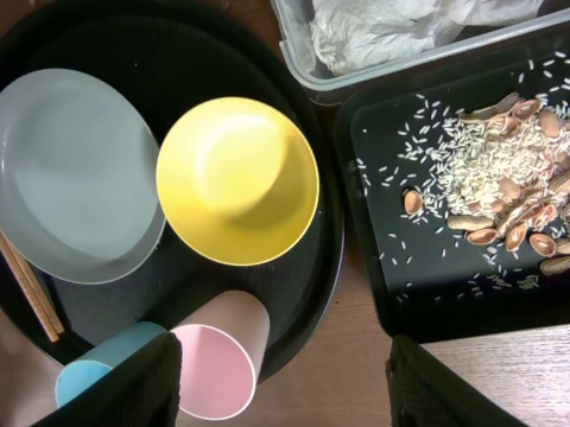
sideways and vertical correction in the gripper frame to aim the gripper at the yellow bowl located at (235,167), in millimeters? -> left 39 mm and down 26 mm
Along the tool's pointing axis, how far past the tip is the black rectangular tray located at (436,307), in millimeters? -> 180 mm
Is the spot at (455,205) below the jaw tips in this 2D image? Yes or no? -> no
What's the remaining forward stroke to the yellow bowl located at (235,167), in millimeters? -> 227 mm
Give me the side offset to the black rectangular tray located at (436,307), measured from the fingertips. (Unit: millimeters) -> right 124 mm
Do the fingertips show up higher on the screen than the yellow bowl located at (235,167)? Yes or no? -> no
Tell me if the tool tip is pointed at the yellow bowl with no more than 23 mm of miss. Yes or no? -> no
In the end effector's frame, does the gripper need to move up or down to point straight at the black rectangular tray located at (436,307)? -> down
